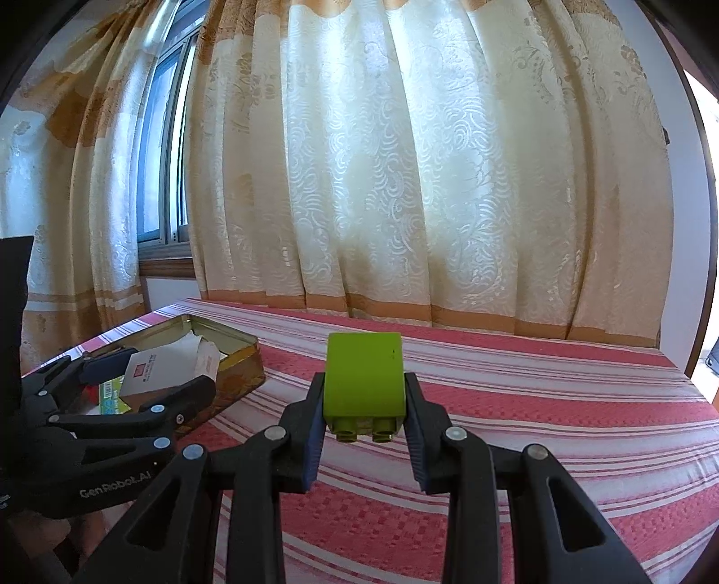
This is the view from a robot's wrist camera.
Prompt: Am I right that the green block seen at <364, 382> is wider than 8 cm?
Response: no

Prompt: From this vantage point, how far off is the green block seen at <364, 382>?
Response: 10.4 cm.

